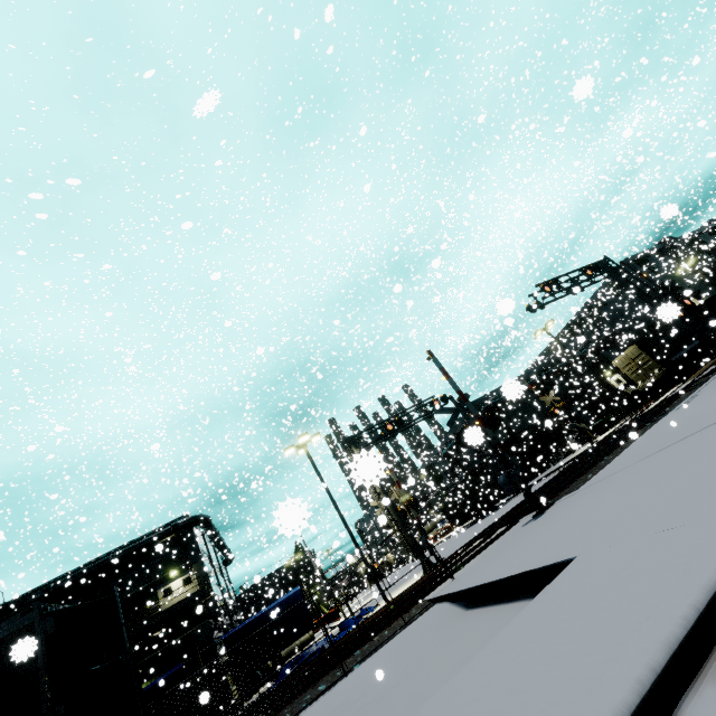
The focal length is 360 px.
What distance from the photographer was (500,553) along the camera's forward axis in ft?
33.9

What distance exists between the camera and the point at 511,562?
8.24 meters

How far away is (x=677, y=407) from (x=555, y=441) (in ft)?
93.8

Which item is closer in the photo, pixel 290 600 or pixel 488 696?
pixel 488 696

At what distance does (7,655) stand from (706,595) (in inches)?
297

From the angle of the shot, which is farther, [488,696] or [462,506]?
[462,506]

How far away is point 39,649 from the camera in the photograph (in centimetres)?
459

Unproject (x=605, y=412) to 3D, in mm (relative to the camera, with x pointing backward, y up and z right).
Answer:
(-38375, -5816, 26563)

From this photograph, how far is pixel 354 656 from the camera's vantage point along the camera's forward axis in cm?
1066

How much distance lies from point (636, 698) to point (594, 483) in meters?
10.1

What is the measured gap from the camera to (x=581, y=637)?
3285mm

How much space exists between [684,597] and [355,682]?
862 cm

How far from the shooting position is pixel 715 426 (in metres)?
7.35

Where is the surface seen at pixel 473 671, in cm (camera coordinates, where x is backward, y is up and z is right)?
(-414, -363, 134)

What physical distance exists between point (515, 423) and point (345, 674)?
1561 inches

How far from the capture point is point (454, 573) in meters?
12.6

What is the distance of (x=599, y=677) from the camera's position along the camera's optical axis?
2.64m

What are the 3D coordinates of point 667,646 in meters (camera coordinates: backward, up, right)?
(-2.44, -1.96, 2.11)

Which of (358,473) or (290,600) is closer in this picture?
(358,473)

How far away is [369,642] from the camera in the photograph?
1116cm

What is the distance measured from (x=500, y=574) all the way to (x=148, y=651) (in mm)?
31349

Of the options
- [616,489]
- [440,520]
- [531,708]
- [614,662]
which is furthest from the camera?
[440,520]

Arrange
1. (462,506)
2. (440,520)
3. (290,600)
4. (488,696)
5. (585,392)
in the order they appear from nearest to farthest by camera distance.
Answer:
(488,696) < (290,600) < (462,506) < (585,392) < (440,520)
